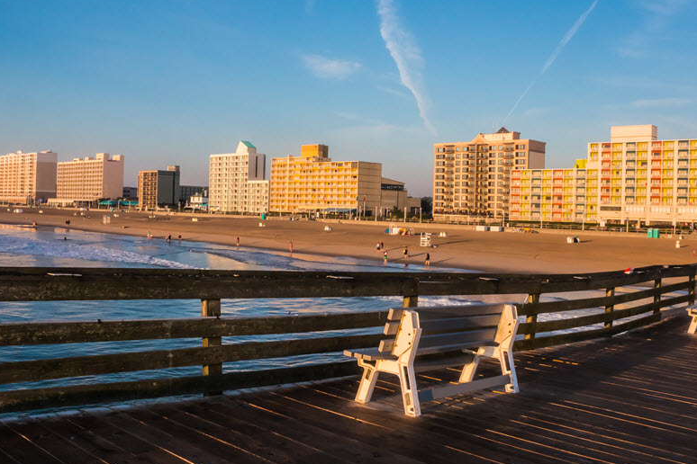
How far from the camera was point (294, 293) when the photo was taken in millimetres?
5252

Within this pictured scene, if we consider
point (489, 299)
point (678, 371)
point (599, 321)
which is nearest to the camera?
point (678, 371)

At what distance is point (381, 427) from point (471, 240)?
6705 cm

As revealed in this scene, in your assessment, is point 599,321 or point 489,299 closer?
point 599,321

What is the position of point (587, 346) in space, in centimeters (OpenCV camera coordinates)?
(334, 160, 851)

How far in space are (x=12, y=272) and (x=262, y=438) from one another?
6.77ft

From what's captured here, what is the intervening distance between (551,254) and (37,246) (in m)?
44.7

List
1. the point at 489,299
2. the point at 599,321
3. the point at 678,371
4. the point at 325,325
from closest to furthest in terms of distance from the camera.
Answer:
the point at 325,325 < the point at 678,371 < the point at 599,321 < the point at 489,299

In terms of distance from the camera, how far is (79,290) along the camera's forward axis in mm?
4335

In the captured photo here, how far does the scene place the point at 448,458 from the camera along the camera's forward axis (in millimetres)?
3947

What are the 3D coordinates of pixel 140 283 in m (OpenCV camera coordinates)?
(-1.58, 0.40, 4.61)

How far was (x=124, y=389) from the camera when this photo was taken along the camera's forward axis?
4659 mm

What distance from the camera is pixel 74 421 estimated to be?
426cm

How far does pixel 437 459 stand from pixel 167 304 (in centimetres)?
1748

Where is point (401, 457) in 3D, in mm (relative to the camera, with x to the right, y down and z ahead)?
(339, 1453, 3928)

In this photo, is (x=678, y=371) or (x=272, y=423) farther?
(x=678, y=371)

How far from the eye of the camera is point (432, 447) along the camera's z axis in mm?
4137

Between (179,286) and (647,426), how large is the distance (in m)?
3.85

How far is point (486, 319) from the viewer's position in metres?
5.39

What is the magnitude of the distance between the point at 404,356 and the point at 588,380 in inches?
108

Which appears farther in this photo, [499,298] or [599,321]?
[499,298]

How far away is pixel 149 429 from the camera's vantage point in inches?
165

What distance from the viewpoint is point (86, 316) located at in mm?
16496
